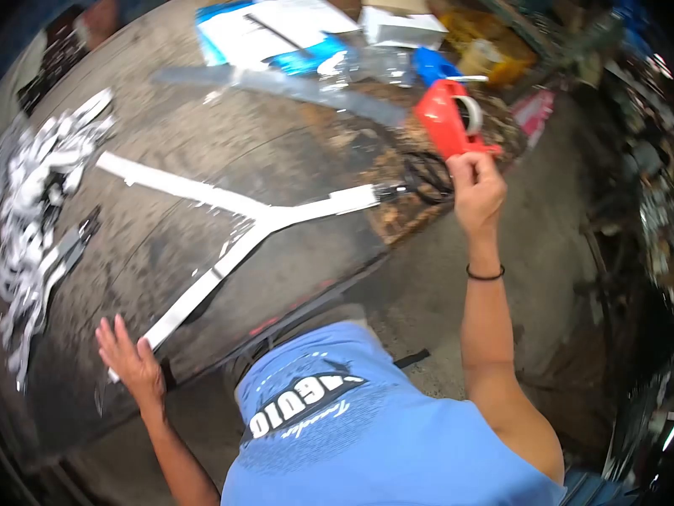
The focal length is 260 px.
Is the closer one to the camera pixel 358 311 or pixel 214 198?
pixel 214 198

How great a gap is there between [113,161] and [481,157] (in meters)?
0.680

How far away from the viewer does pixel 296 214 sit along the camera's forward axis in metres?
0.414

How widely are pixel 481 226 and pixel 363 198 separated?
0.671ft

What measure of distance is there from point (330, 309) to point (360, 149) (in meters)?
0.314

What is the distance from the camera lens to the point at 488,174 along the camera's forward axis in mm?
268

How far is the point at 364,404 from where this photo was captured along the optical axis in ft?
0.790

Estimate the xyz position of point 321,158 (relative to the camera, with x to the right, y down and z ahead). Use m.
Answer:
(-0.027, -0.171, 0.448)

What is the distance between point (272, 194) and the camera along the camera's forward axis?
424 millimetres

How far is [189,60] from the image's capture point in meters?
0.426

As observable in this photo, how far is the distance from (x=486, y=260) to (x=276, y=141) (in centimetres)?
40.0

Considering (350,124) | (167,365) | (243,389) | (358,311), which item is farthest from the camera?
(358,311)

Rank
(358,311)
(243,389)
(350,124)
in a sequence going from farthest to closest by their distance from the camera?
(358,311)
(350,124)
(243,389)

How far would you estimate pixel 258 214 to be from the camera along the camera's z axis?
1.334 ft

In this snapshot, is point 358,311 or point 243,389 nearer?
point 243,389

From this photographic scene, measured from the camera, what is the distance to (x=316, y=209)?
1.373 feet

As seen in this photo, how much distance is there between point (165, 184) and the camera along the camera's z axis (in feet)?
1.289

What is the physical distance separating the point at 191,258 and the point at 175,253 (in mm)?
35

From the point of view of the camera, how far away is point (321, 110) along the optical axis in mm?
458

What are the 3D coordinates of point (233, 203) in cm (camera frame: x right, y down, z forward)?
(-17.3, -8.5, 40.6)

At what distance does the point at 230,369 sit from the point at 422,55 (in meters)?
0.859

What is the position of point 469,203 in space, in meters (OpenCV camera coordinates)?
(0.166, -0.063, 0.291)
